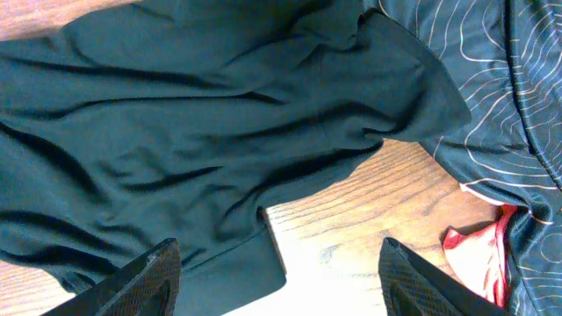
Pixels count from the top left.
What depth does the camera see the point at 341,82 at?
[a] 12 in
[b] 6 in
a

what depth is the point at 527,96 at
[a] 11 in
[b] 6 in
a

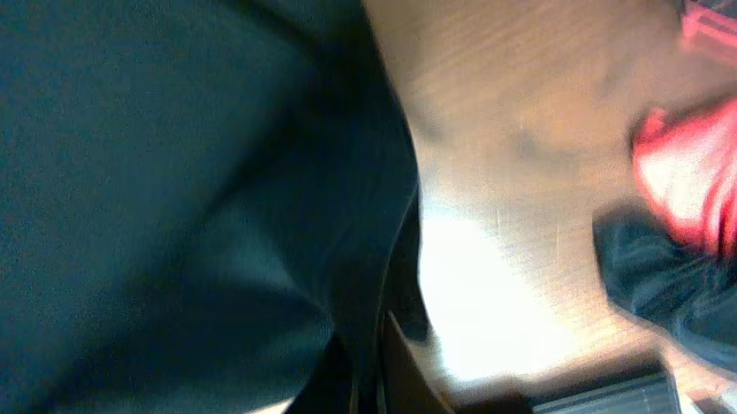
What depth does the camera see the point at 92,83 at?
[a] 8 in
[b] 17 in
a

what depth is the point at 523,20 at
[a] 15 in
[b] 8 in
b

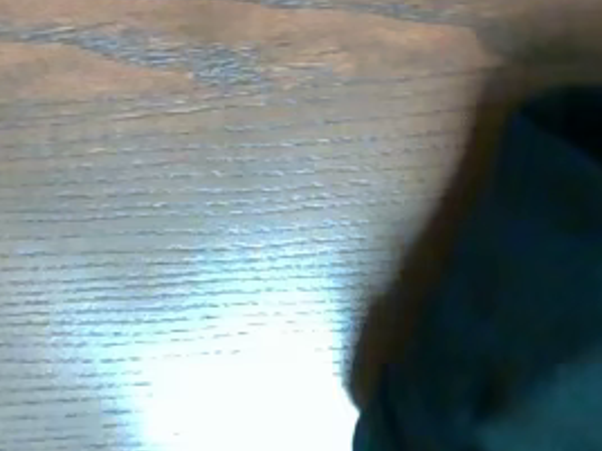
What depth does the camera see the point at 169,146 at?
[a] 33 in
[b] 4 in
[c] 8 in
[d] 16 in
c

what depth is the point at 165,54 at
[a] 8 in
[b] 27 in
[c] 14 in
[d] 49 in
a

